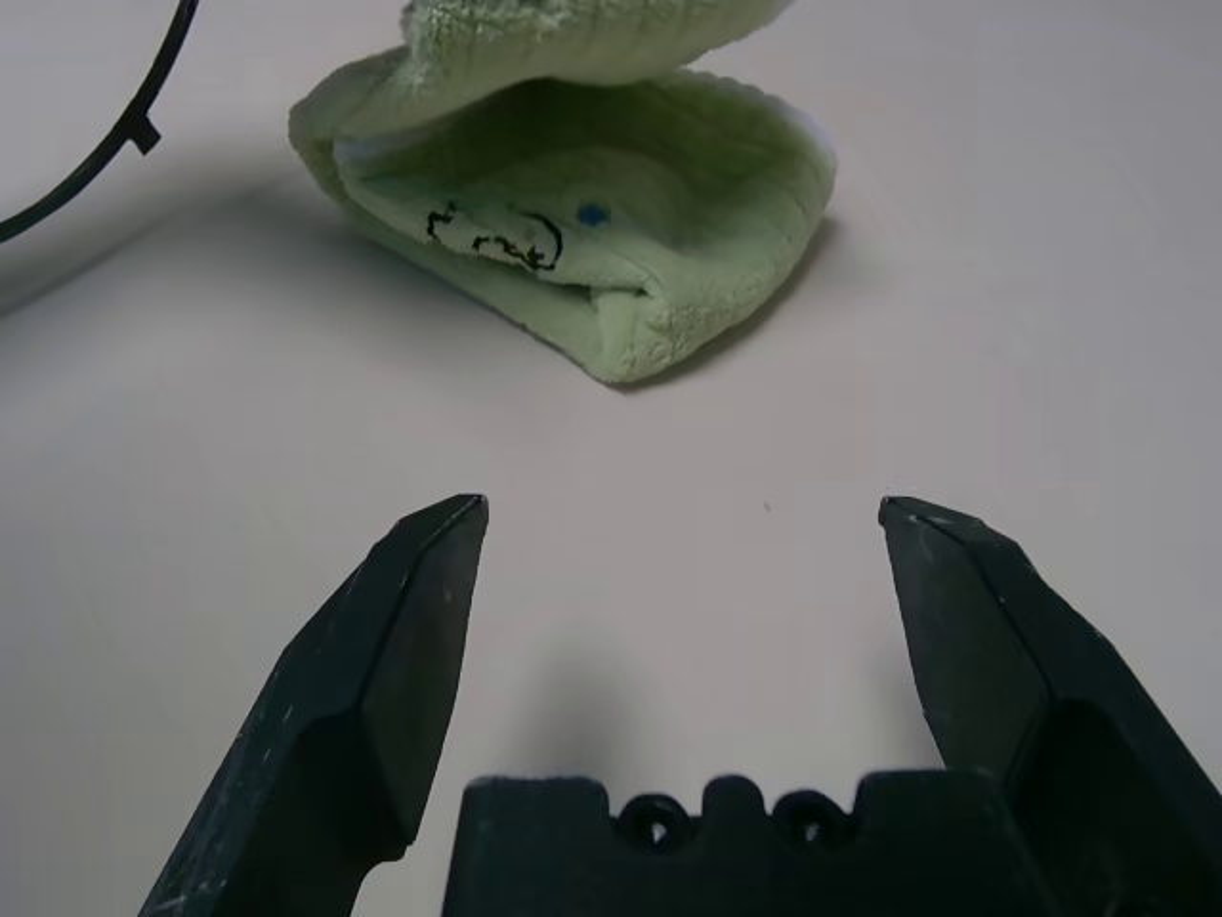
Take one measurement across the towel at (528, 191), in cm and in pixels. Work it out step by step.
Real span ≈ 18.0 cm
Edge pixels: (327, 191), (831, 191)
Apparent span = 831 - 327 = 504 px
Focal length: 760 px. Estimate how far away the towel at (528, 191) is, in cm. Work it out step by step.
Depth = focal length × real span / apparent span = 760 × 18.0 / 504 = 27.1 cm
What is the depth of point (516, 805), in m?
0.062
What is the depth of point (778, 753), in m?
0.162
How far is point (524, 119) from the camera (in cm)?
27.0
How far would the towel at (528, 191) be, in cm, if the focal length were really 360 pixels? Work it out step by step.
Depth = focal length × real span / apparent span = 360 × 18.0 / 504 = 12.9 cm
